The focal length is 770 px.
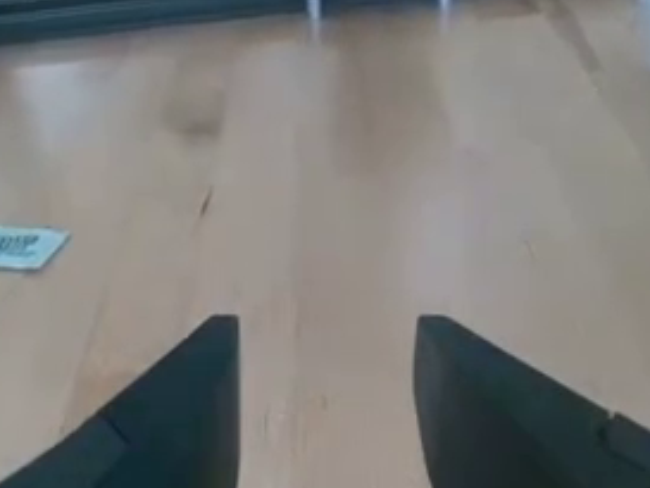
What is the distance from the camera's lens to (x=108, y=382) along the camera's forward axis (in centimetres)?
32.2

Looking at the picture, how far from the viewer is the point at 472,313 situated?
341 millimetres

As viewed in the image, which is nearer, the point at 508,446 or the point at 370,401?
the point at 508,446

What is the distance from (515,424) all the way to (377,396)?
23.2 cm

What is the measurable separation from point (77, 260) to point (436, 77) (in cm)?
28.1

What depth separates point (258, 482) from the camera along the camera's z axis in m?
0.276

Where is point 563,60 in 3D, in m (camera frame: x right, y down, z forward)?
(0.162, -0.126, 0.542)

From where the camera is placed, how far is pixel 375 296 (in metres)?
0.354

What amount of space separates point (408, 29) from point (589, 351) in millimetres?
372

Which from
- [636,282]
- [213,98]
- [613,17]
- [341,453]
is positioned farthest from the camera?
[613,17]

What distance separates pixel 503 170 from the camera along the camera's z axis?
1.420 ft

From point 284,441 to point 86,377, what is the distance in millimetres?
95

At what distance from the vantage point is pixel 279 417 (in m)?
0.300

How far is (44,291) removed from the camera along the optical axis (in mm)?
377

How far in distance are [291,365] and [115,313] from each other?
94 mm

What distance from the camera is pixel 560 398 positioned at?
81mm

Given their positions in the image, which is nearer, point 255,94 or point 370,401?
point 370,401

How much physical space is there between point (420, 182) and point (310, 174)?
2.48 inches

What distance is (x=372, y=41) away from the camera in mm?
608

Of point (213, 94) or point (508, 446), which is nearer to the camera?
point (508, 446)

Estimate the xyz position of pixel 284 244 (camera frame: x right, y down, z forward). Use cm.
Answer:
(-2.1, 0.0, 39.3)

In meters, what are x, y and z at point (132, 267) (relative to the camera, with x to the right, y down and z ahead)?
(-0.099, 0.012, 0.387)

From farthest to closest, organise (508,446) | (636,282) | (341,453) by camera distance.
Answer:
1. (636,282)
2. (341,453)
3. (508,446)
